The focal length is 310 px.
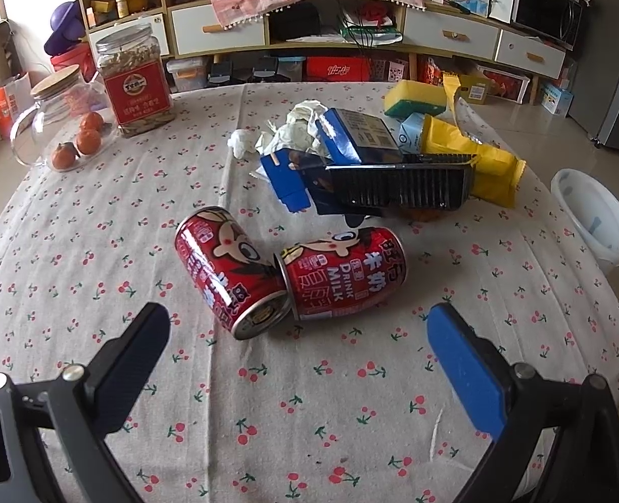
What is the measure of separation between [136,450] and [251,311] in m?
0.13

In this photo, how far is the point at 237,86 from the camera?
445mm

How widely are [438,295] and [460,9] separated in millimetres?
1335

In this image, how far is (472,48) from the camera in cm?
99.6

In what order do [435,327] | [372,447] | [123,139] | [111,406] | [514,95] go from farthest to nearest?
[514,95] > [123,139] > [372,447] > [435,327] > [111,406]

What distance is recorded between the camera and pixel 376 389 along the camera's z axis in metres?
0.19

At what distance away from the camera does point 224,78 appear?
3.280 ft

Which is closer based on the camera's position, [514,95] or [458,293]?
[458,293]

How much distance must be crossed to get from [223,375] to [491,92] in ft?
5.34

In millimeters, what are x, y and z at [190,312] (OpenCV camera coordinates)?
(-88, 47, 217)

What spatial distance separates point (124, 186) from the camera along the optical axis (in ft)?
0.99

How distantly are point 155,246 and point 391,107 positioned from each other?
0.32 meters

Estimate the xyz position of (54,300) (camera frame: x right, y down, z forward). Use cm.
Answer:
(-23.0, 5.2, 21.1)

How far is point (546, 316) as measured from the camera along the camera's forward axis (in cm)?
21.0

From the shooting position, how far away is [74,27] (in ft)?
2.49

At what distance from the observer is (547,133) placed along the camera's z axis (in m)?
1.05

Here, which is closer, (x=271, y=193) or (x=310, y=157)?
(x=310, y=157)

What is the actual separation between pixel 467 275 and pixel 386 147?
13.5cm

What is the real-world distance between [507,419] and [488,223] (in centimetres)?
26.8

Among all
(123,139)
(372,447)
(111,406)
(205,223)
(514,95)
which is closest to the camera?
(111,406)

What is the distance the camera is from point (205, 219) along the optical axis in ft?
0.67

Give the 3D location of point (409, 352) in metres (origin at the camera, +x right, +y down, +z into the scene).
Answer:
(0.070, 0.072, 0.205)

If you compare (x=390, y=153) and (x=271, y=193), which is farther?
(x=271, y=193)
